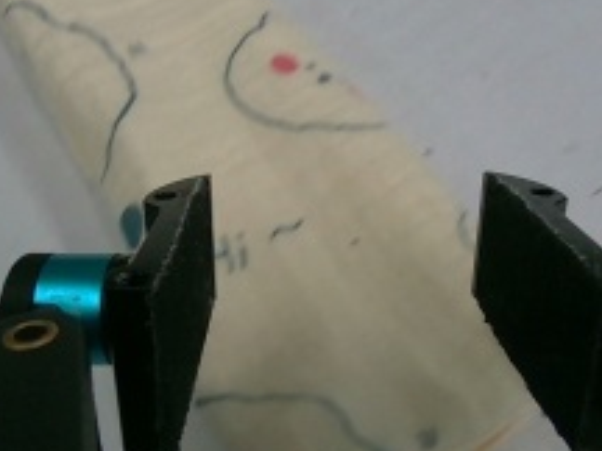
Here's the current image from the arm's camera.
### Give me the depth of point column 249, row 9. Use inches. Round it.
The camera is 7 in from point column 249, row 9.

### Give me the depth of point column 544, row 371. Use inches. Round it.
The camera is 3 in from point column 544, row 371.

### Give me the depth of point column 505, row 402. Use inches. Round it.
The camera is 5 in from point column 505, row 402.

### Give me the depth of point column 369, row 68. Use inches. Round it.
The camera is 7 in from point column 369, row 68.

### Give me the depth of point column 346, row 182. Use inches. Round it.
The camera is 6 in from point column 346, row 182.

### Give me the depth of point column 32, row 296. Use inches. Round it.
The camera is 3 in from point column 32, row 296.

